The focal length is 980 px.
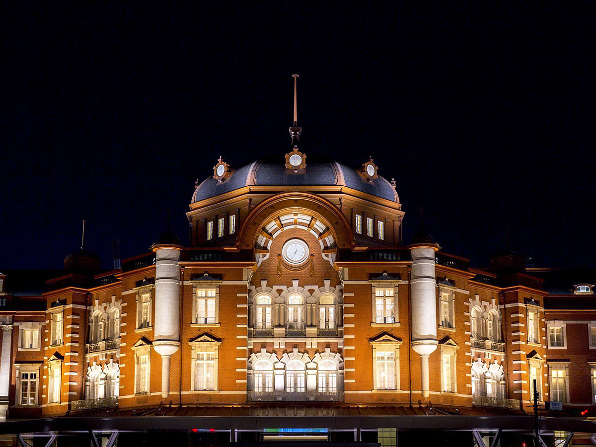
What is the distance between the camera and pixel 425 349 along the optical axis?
197ft

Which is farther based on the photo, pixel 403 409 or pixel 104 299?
pixel 104 299

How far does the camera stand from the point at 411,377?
2349 inches

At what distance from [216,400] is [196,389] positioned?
4.85ft

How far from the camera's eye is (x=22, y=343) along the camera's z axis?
7381 cm

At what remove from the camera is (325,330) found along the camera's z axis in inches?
2426

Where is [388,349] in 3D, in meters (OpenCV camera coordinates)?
(5.55, 7.70, 60.19)

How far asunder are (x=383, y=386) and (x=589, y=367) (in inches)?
814

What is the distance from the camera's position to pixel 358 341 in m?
60.4

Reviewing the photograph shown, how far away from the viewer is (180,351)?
60.7 metres

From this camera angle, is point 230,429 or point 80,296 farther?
point 80,296

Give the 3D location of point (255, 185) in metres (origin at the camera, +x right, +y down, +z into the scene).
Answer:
(-2.98, -2.67, 68.12)

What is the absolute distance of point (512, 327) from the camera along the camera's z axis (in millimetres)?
68938

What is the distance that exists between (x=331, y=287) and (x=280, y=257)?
3799 millimetres

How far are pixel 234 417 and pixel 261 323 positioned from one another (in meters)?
9.39

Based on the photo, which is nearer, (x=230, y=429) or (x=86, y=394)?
(x=230, y=429)

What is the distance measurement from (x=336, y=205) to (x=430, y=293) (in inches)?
388

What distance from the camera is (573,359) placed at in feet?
238

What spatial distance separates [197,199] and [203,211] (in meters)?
1.60

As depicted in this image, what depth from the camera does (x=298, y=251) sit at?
208 ft

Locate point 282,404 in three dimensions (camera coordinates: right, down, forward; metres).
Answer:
(-0.92, 10.97, 59.59)
